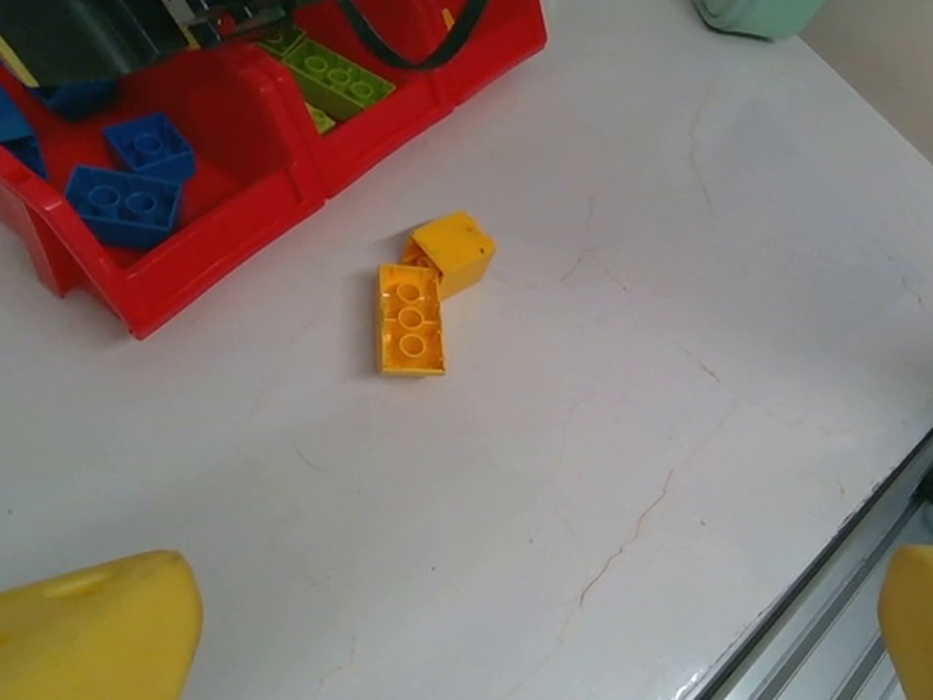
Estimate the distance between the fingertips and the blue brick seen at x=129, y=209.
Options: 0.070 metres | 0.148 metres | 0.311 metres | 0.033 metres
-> 0.311 metres
